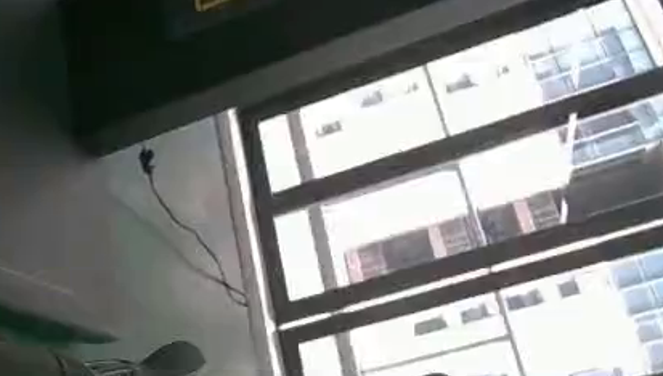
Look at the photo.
The camera is separated from point (498,103) by 3.54 meters.
A string stretched from point (471,63) to point (557,155) would measure 0.68 meters.
The estimated depth of point (471,63) from the camera is 3.66 meters.
